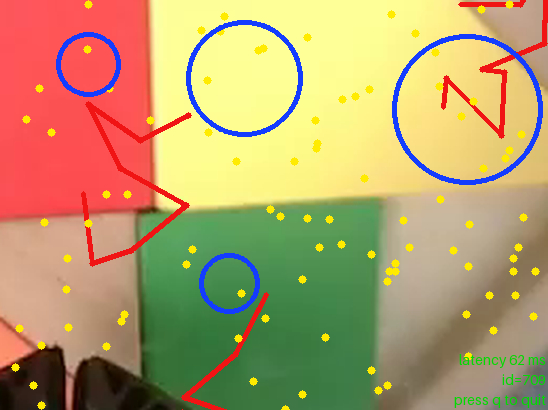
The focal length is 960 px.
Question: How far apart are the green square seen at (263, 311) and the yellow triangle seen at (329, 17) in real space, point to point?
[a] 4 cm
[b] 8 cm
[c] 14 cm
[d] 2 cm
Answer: [a] 4 cm

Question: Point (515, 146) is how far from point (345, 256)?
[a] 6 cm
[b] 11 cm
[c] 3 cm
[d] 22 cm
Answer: [c] 3 cm

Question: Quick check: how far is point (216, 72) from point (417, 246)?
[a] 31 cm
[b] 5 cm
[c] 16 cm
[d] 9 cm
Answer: [b] 5 cm

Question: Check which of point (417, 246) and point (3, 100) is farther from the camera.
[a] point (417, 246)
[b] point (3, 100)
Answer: [a] point (417, 246)

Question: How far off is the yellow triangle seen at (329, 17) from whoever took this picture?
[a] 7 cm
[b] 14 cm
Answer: [b] 14 cm

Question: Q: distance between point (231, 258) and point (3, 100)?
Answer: 4 cm

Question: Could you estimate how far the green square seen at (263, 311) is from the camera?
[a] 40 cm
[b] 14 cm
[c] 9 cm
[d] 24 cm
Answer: [b] 14 cm

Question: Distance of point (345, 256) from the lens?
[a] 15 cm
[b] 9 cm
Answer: [a] 15 cm

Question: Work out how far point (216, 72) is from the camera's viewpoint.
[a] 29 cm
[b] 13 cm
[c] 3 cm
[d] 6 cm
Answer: [b] 13 cm

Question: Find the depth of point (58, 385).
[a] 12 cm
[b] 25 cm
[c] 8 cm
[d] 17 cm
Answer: [a] 12 cm

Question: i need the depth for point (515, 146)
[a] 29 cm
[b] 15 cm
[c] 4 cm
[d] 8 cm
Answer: [b] 15 cm

